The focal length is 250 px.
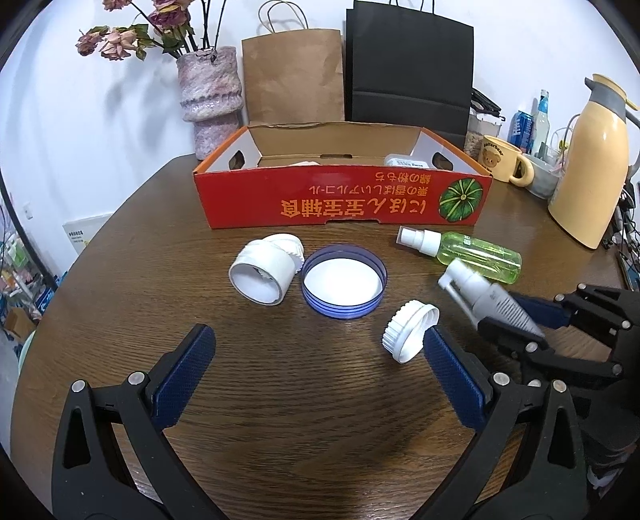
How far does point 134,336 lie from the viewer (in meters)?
0.15

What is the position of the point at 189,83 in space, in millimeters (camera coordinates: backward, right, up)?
(-329, -239, 315)

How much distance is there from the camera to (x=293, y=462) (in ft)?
0.33

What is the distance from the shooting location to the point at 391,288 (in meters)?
0.20

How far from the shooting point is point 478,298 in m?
0.14

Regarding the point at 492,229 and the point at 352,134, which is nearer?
the point at 492,229

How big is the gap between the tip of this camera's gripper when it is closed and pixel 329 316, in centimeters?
4.8

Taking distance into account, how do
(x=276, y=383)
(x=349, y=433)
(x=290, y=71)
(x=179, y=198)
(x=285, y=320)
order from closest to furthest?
(x=349, y=433) < (x=276, y=383) < (x=285, y=320) < (x=179, y=198) < (x=290, y=71)

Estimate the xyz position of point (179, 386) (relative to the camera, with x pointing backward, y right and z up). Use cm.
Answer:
(-6.7, -4.9, -4.7)

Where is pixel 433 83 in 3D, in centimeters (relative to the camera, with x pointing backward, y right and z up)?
(-35.1, 22.2, 32.7)

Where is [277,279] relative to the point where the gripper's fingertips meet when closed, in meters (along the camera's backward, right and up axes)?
(-0.031, -0.027, 0.018)

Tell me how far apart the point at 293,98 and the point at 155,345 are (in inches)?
18.39

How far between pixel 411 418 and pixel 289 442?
0.240 feet

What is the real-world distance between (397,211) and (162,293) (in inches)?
9.80

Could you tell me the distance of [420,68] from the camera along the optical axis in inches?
13.19

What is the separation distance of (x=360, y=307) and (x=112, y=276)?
0.27m

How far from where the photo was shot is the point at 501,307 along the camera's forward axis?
0.13 m

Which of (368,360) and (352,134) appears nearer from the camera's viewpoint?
(368,360)

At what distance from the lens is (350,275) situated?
205 millimetres

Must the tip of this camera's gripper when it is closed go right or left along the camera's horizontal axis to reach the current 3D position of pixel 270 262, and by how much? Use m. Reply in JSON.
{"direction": "left", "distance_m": 0.032}

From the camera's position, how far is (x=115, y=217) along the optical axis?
0.31m

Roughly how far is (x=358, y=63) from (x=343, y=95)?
82mm

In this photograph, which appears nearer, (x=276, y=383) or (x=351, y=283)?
(x=276, y=383)

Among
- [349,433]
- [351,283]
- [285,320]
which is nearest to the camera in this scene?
[349,433]

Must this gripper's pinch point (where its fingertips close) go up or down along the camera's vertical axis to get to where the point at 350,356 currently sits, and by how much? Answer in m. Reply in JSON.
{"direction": "down", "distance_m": 0.033}

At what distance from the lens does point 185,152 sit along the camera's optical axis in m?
0.53

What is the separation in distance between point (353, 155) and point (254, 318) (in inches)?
14.09
